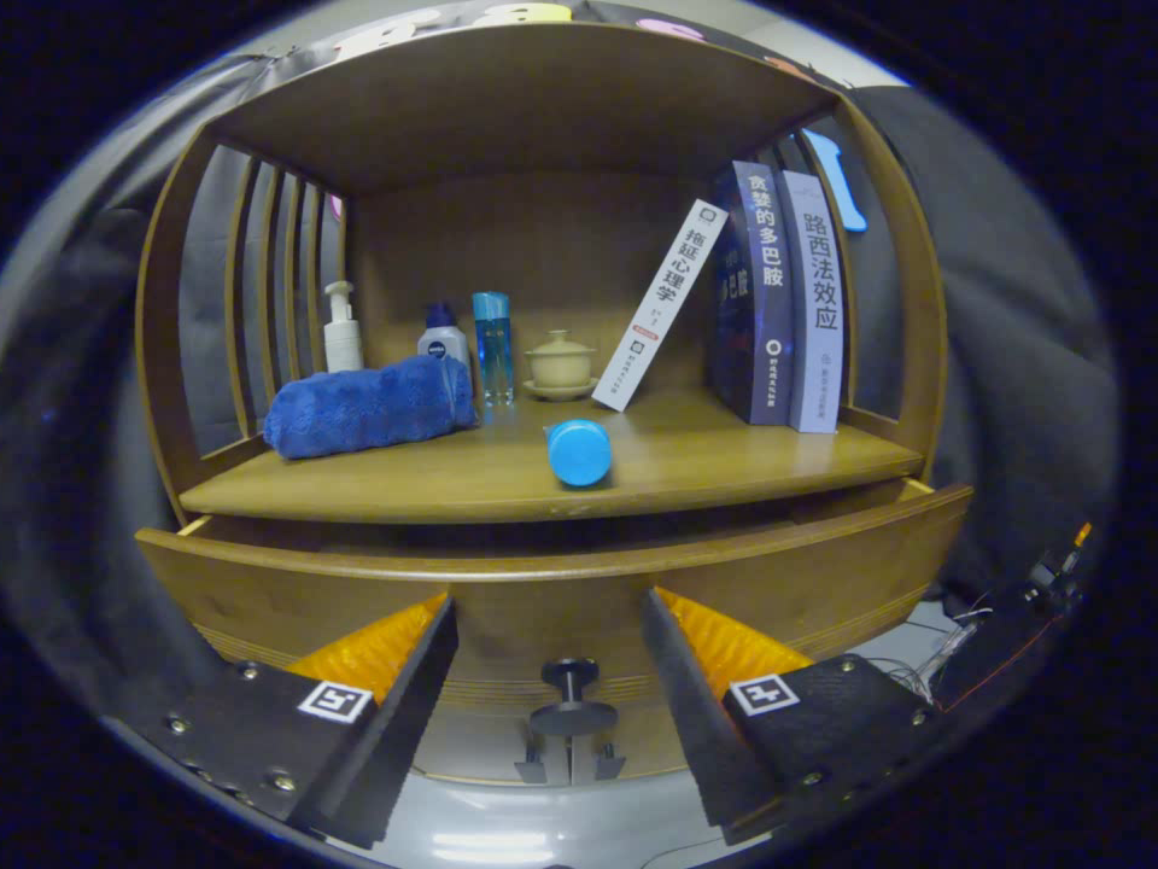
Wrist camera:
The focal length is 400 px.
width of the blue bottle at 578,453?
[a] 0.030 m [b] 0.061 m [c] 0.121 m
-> [a]
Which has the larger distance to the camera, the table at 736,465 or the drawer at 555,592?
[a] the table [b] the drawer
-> [a]
